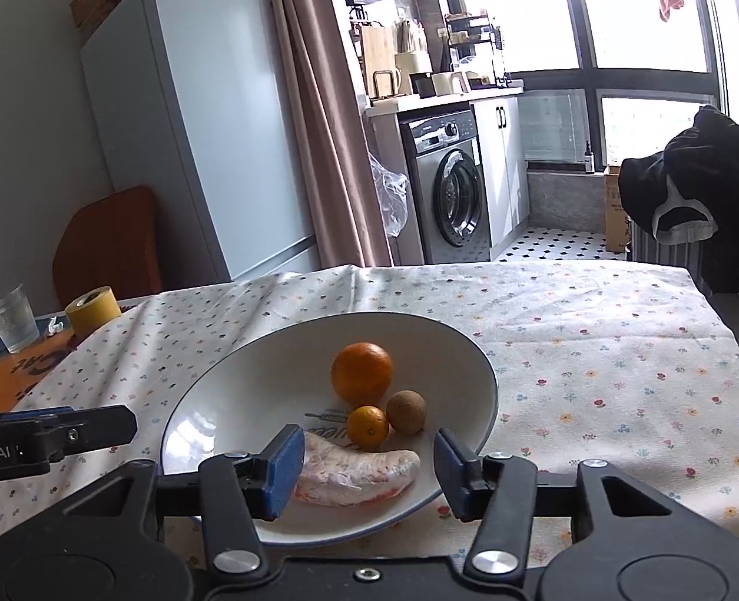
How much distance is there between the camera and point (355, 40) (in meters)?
1.479

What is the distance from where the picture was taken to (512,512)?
0.226 ft

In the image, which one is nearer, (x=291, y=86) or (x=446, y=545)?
(x=446, y=545)

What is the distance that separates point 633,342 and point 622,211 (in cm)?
216.9

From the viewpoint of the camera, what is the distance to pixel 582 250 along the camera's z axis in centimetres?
226.3

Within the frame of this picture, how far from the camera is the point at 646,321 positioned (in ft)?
1.051

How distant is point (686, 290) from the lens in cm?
35.6

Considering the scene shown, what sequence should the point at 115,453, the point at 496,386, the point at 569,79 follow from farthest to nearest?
the point at 569,79, the point at 115,453, the point at 496,386

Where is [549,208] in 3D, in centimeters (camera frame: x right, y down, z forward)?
(115.9, -60.5, 264.4)

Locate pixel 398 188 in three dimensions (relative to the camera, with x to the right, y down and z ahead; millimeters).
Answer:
(105, -402, 1539)

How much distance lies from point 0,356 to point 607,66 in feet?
9.737

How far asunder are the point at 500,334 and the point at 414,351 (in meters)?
0.087

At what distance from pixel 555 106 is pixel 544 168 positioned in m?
0.426

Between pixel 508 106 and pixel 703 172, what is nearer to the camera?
pixel 703 172

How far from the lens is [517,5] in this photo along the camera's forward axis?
2.234 meters

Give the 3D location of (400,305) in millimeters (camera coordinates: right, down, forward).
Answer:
(31, 5, 437)

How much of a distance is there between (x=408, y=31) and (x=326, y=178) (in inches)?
66.01

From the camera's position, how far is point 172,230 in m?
1.129

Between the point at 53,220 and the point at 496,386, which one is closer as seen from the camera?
the point at 496,386

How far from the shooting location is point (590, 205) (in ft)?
7.909

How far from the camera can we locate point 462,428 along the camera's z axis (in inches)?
9.12

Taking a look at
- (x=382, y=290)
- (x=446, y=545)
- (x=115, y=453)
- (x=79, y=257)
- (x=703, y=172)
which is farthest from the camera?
(x=79, y=257)

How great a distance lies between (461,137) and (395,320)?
5.878 feet
